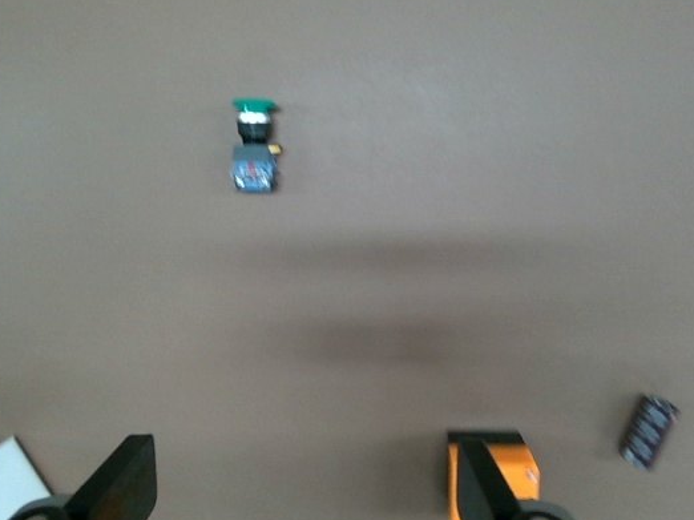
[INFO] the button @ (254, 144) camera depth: 45.4 centimeters.
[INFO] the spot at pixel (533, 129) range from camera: 45.1 centimeters.
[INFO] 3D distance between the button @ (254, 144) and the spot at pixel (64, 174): 19.6 centimeters.
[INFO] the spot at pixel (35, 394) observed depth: 53.5 centimeters.
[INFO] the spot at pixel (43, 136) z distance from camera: 48.8 centimeters.
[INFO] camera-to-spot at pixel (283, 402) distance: 51.4 centimeters.
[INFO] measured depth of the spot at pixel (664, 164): 44.7 centimeters.
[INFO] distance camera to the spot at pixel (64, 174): 49.2 centimeters.
